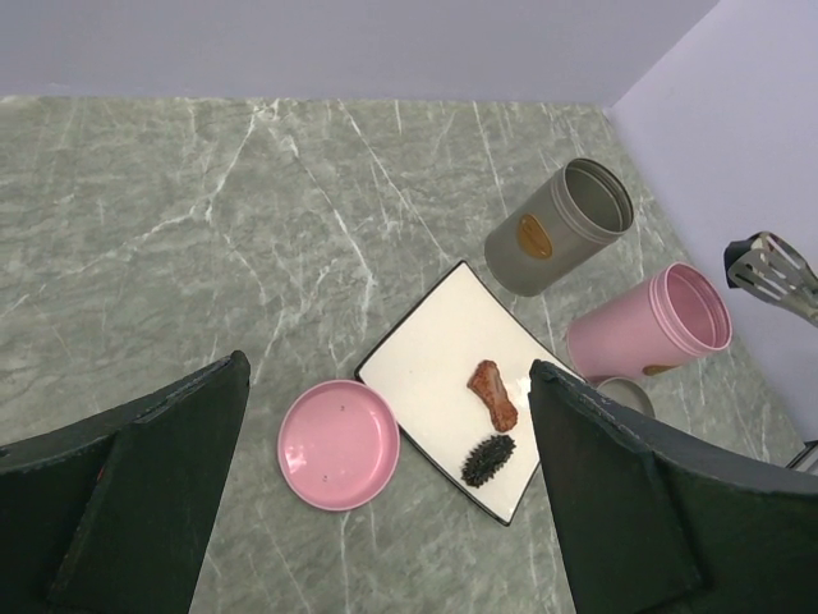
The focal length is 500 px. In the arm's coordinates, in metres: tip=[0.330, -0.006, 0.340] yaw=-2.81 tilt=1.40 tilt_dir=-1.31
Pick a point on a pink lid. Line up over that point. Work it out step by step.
Pink lid: at (339, 438)
Where the gripper would land: (238, 505)
Error right in the image ≈ 0.079 m
Error up in the image ≈ 0.064 m
Image right, in the arm's axes = (cos(yaw), sin(yaw)) = (cos(-2.81), sin(-2.81)) = (-0.946, -0.326)
Image up, in the arm's axes = (-sin(yaw), cos(yaw)) = (0.326, -0.946)
Move = error right × image right + error up × image up = 0.079 × (-0.946, -0.326) + 0.064 × (0.326, -0.946) = (-0.054, -0.086) m
Target = tip + move = (0.330, -0.006) + (-0.054, -0.086) = (0.276, -0.092) m
Distance to move = √((-0.054)² + (-0.086)²) = 0.102 m
Lined up to begin with (within 0.02 m)? 0.102 ≥ 0.02, so no
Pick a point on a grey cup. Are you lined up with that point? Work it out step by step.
Grey cup: at (566, 204)
Where the gripper would land: (238, 505)
Error right in the image ≈ 0.270 m
Error up in the image ≈ 0.305 m
Image right, in the arm's axes = (cos(yaw), sin(yaw)) = (cos(-2.81), sin(-2.81)) = (-0.946, -0.326)
Image up, in the arm's axes = (-sin(yaw), cos(yaw)) = (0.326, -0.946)
Move = error right × image right + error up × image up = 0.270 × (-0.946, -0.326) + 0.305 × (0.326, -0.946) = (-0.156, -0.377) m
Target = tip + move = (0.330, -0.006) + (-0.156, -0.377) = (0.174, -0.383) m
Distance to move = √((-0.156)² + (-0.377)²) = 0.408 m
Lined up (within 0.02 m)? 0.408 ≥ 0.02, so no
